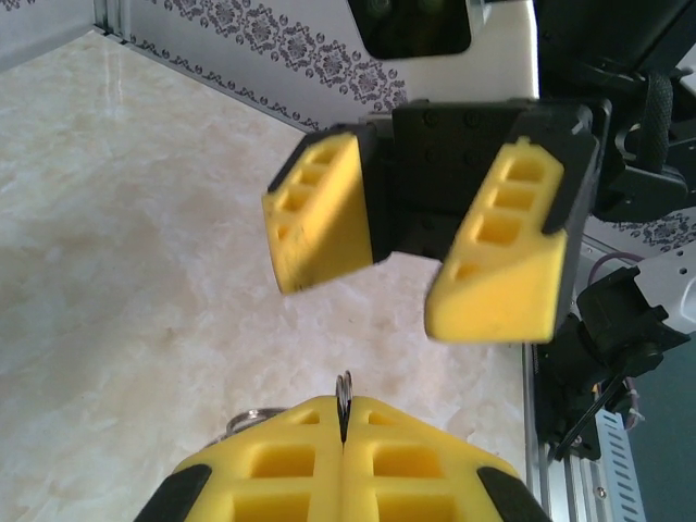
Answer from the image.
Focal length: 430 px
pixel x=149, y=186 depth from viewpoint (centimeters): 47.2
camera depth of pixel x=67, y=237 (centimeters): 39.9
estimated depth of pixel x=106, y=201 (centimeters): 43.9
